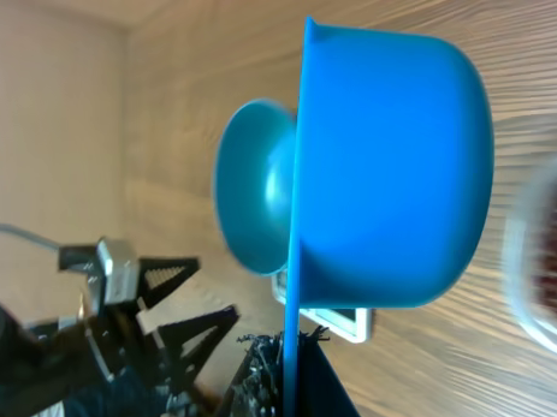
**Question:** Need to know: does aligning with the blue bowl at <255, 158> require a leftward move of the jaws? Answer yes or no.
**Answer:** yes

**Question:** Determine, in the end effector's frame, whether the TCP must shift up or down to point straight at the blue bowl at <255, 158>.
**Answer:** down

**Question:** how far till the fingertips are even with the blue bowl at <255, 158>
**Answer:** 0.359 m

